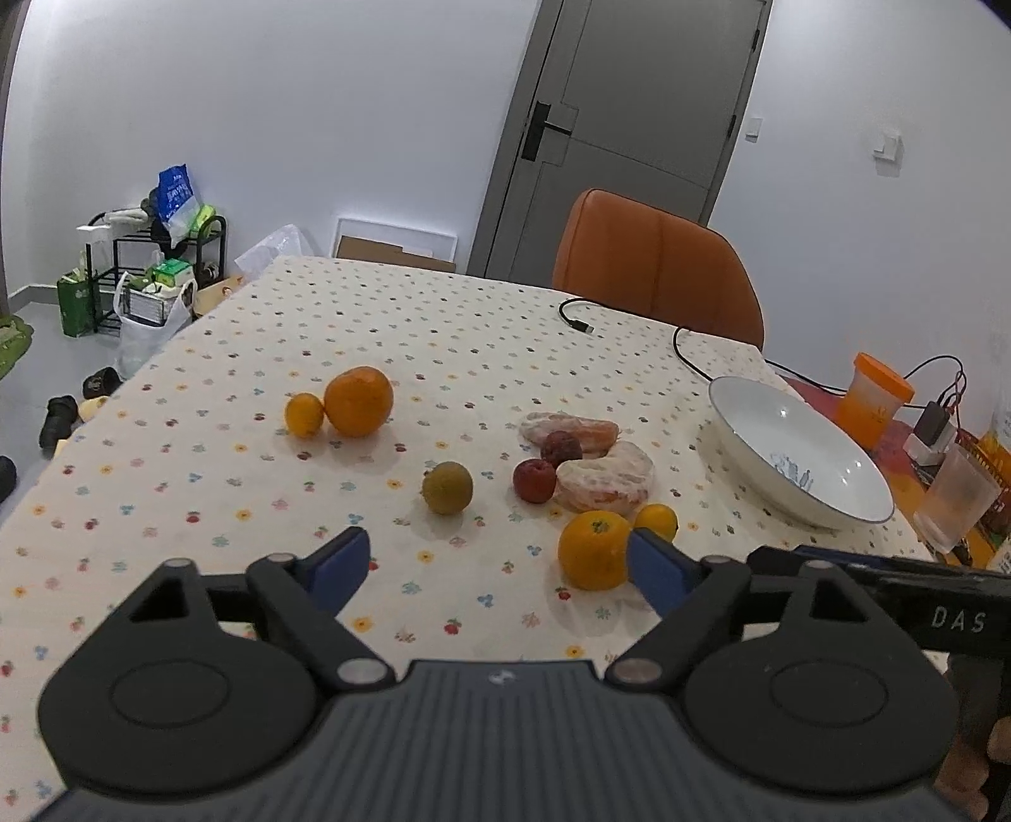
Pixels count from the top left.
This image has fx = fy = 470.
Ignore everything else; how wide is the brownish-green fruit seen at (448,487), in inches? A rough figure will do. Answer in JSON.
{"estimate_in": 1}

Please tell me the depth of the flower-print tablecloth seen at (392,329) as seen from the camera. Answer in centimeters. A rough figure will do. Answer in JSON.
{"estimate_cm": 40}

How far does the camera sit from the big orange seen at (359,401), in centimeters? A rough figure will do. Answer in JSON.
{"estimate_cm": 25}

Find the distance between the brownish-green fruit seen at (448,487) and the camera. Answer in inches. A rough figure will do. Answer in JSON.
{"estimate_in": 9}

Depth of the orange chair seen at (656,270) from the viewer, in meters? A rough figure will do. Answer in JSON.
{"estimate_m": 0.77}

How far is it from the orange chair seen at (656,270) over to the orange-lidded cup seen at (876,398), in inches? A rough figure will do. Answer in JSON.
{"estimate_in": 17}

